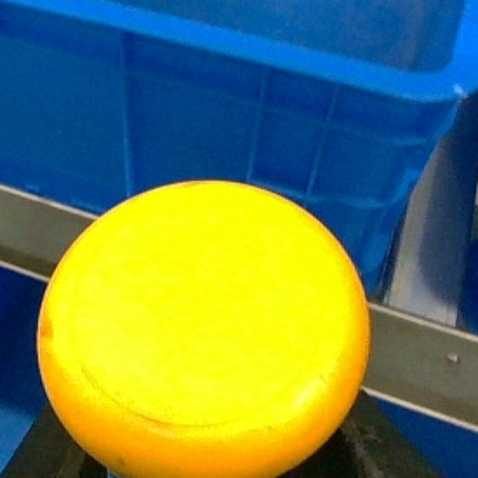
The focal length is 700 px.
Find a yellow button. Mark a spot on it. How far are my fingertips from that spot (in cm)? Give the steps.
Where the fingertips would meet: pixel (198, 372), depth ≈ 10.1 cm
Yellow button: pixel (205, 320), depth ≈ 7.2 cm
Ahead = object depth − fingertip depth = 7.2 − 10.1 = -2.9 cm
Right of the fingertips ≈ -0.2 cm
Down from the fingertips ≈ -1.2 cm
Distance = √(ahead² + right² + down²) = √((-2.9)² + (-0.2)² + (-1.2)²) = 3.1 cm
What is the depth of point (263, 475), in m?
0.070
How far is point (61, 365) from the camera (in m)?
0.072
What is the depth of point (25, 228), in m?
0.428
